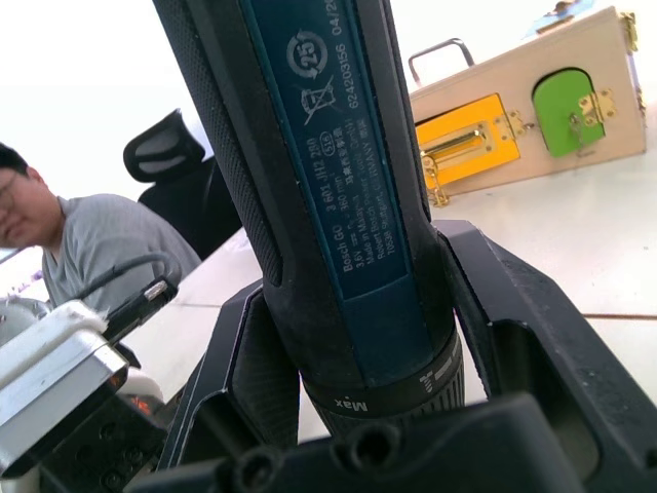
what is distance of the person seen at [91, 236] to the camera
Estimated at 892 mm.
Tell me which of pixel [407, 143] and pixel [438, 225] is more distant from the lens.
pixel [438, 225]
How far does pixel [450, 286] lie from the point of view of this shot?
It's 75 mm away.
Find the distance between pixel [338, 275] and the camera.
Depth: 65 mm.
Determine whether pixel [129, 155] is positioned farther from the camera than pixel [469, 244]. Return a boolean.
True
